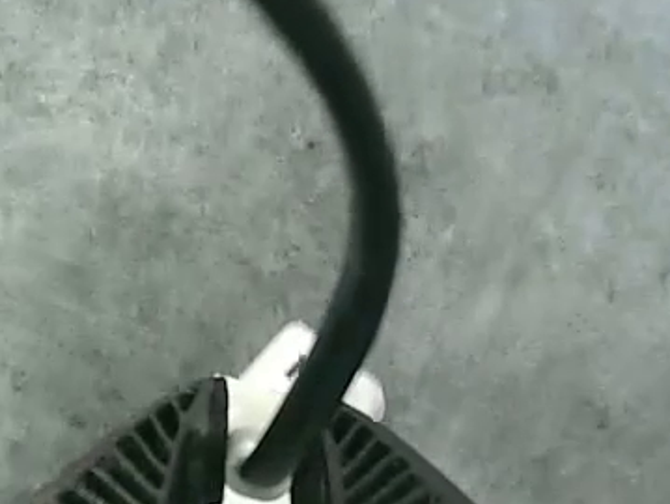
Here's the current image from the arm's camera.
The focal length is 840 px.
[INFO] depth at the tabletop @ (635,105) (inches): 9
[INFO] distance pixel (157,174) to the tabletop @ (635,105) (inches): 5
[INFO] pixel (60,398)–pixel (581,168) distance (inches): 6
